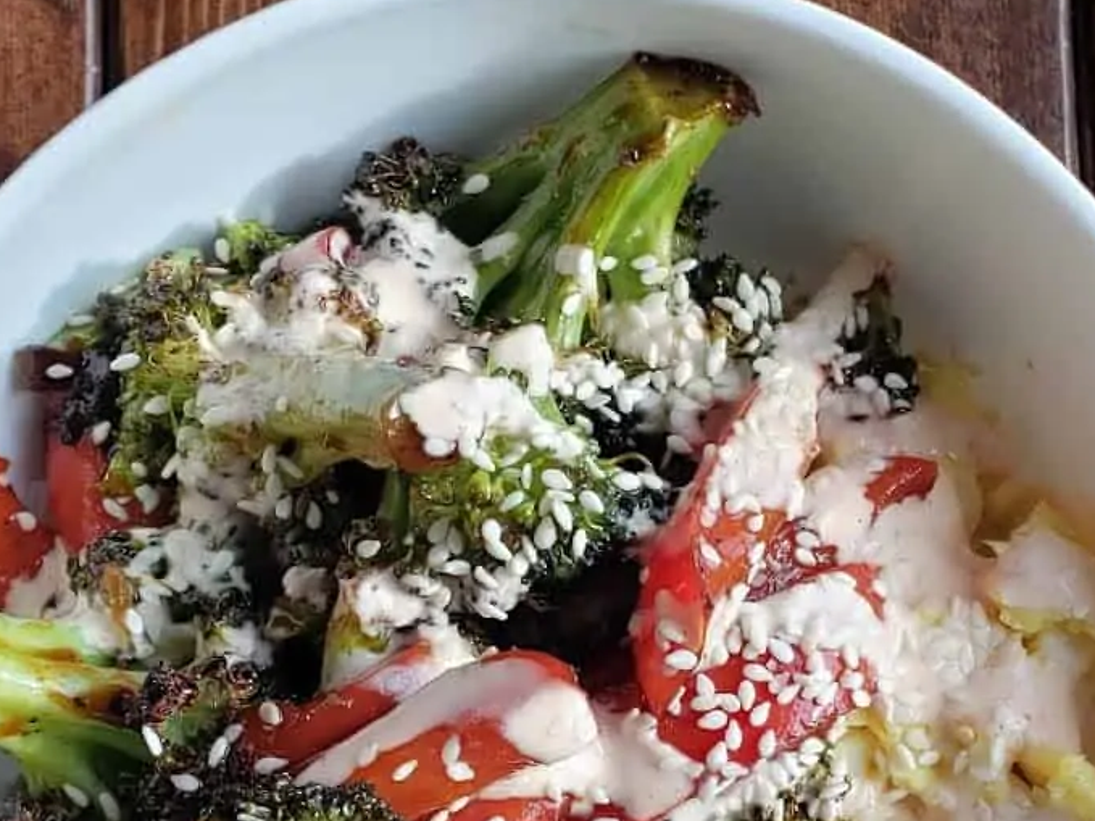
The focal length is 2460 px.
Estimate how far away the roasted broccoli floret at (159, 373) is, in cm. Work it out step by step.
Opposite edges: (250, 220), (116, 498)
Physical size ≈ 3.5 cm
Size in pixels = √((250 − 116)² + (498 − 220)²) = 309 px
Distance from the camera = focal length × physical size ÷ size in pixels = 2460 × 3.5 ÷ 309 = 27.9 cm
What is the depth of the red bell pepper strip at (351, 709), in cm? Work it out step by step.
Opposite edges: (236, 747), (437, 650)
Physical size ≈ 2.4 cm
Size in pixels = √((437 − 236)² + (747 − 650)²) = 223 px
Distance from the camera = focal length × physical size ÷ size in pixels = 2460 × 2.4 ÷ 223 = 26.5 cm
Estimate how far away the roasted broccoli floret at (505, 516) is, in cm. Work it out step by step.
Opposite edges: (393, 569), (655, 455)
Physical size ≈ 3.1 cm
Size in pixels = √((655 − 393)² + (569 − 455)²) = 286 px
Distance from the camera = focal length × physical size ÷ size in pixels = 2460 × 3.1 ÷ 286 = 26.7 cm
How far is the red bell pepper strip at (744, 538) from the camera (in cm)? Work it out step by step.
Opposite edges: (761, 374), (822, 734)
Physical size ≈ 4.0 cm
Size in pixels = √((822 − 761)² + (734 − 374)²) = 365 px
Distance from the camera = focal length × physical size ÷ size in pixels = 2460 × 4.0 ÷ 365 = 27.0 cm
